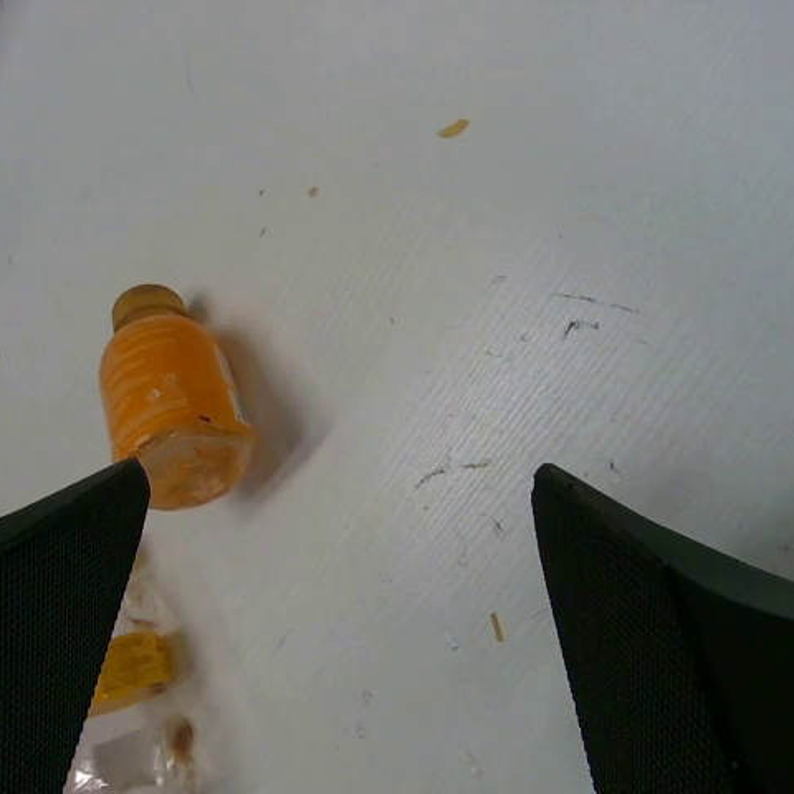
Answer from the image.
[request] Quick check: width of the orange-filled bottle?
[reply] 5.8cm
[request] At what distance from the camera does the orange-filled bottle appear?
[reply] 27.9cm
